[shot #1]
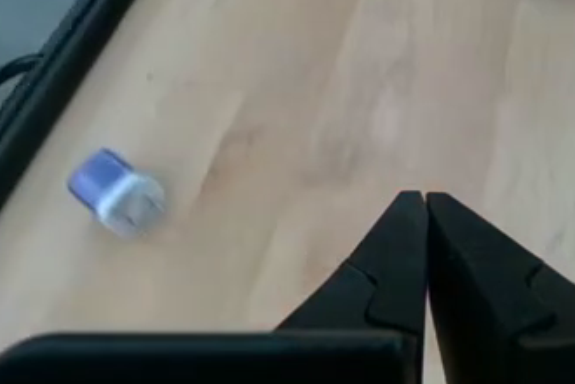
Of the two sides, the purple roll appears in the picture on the left.
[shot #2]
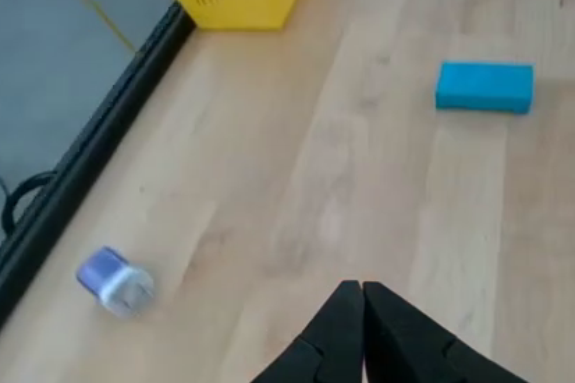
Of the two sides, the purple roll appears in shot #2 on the left.
